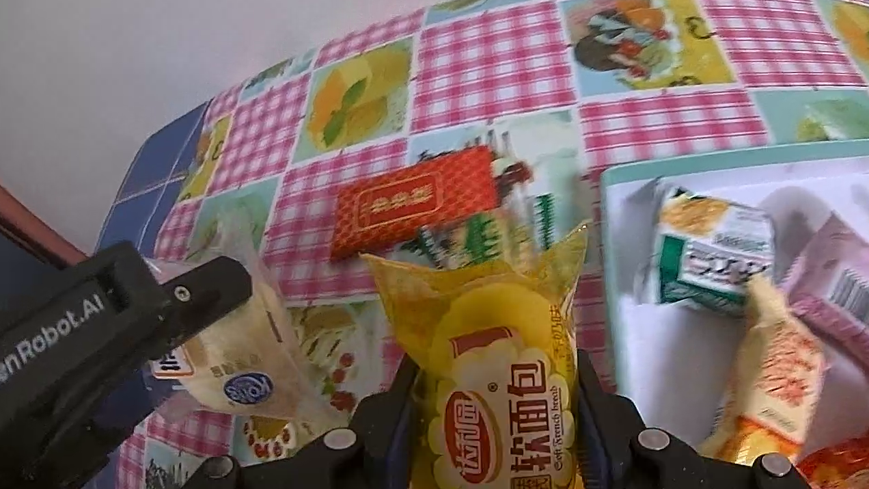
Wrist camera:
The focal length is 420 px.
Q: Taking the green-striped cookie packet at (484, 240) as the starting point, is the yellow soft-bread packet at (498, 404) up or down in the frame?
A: down
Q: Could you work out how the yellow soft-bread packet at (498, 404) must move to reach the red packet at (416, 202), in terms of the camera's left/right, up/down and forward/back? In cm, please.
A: 4.8 left, then 6.2 up, then 17.2 forward
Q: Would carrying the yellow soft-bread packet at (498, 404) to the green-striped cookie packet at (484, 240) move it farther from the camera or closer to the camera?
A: farther
